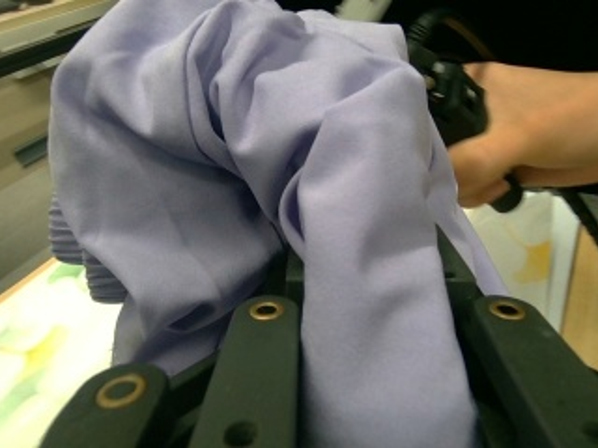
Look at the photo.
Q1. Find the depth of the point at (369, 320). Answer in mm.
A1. approximately 69 millimetres

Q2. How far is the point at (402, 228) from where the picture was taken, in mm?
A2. approximately 77 millimetres

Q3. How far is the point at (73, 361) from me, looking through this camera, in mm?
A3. approximately 359 millimetres

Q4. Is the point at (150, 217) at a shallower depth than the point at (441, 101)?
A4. yes

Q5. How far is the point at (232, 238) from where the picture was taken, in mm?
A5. approximately 96 millimetres

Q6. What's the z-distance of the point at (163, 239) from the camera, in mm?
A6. approximately 94 millimetres

